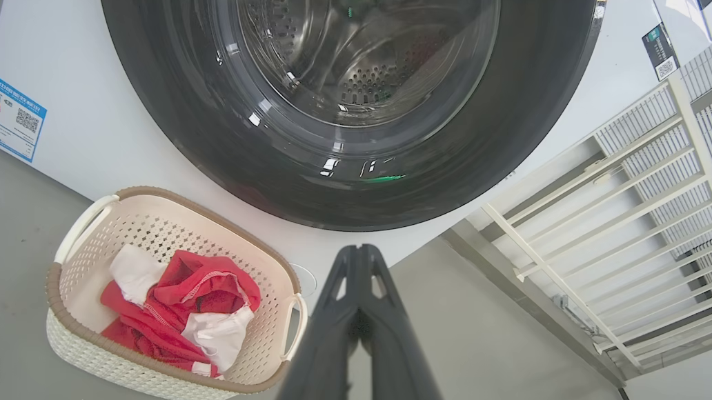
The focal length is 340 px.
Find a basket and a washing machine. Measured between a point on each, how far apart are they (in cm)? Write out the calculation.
Basket: pixel (145, 216), depth ≈ 48.9 cm
Washing machine: pixel (338, 94), depth ≈ 45.1 cm
Offset across the image ≈ 33.0 cm
Depth offset = 48.9 - 45.1 = 3.8 cm
Distance = √(offset across the image² + depth offset²) = √(33.0² + 3.8²) = 33.2 cm
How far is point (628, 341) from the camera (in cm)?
254.3
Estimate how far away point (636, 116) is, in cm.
144.7
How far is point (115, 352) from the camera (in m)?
0.336
